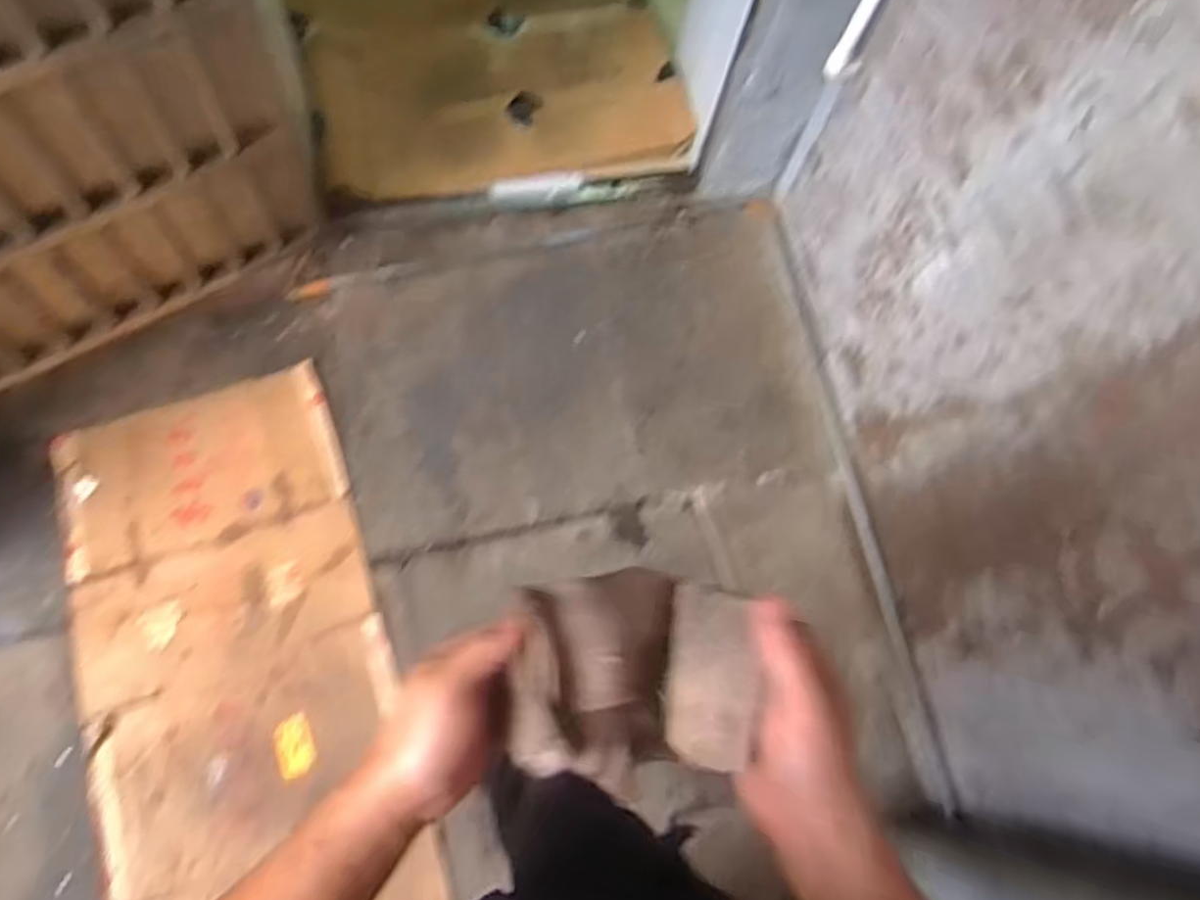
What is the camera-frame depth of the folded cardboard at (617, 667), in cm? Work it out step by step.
Edge pixels: (510, 680), (759, 680)
Actual span parallel to the image plane: about 15.5 cm
Span in the image = 759 - 510 = 249 px
Focal length: about 770 px
Depth = focal length * actual span / span in the image = 770 * 15.5 / 249 = 47.9 cm
